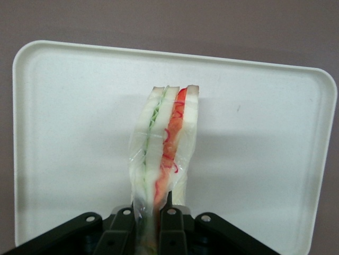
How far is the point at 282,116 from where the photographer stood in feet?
0.846

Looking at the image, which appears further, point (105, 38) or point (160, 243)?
point (105, 38)

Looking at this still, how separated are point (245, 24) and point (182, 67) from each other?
0.297ft

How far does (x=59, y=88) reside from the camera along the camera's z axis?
0.236 meters

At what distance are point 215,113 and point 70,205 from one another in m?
0.213

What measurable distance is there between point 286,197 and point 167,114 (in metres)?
0.218

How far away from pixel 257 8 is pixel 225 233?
25.2 centimetres

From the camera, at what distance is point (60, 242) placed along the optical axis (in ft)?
0.304

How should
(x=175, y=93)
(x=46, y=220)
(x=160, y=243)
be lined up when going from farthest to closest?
(x=46, y=220) > (x=175, y=93) > (x=160, y=243)

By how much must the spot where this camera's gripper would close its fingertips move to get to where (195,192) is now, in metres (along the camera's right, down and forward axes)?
(0.044, 0.027, 0.099)

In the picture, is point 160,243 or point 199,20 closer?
point 160,243

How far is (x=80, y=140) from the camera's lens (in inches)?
9.65

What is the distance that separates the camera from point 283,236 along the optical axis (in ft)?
0.916

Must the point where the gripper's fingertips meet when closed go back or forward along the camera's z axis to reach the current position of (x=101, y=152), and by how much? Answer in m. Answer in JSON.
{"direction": "forward", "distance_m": 0.085}

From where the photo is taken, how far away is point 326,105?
0.845 ft

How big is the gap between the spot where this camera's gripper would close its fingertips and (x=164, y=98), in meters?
0.079

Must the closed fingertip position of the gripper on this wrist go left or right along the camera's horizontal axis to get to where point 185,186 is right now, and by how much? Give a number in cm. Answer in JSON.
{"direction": "right", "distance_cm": 2.3}

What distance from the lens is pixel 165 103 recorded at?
0.539 ft

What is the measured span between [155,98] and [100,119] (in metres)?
0.103

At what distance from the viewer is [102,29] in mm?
233

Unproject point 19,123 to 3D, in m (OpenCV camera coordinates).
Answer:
(-0.175, -0.007, 0.235)

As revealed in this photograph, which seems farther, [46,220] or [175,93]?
[46,220]

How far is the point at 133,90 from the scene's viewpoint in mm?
242

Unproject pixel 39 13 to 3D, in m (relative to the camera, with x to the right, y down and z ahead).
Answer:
(-0.146, -0.129, 0.227)

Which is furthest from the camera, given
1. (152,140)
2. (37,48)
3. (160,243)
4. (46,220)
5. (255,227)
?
(255,227)

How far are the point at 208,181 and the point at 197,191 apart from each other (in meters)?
0.020

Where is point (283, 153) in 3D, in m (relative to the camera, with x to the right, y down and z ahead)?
(0.145, 0.030, 0.264)
